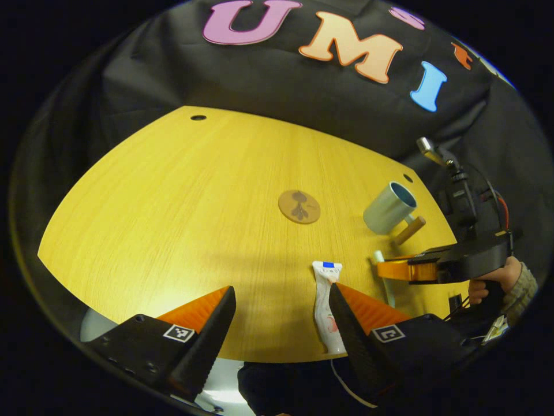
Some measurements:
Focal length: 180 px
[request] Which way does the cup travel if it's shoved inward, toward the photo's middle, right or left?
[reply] Left
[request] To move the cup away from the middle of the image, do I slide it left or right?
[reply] Right
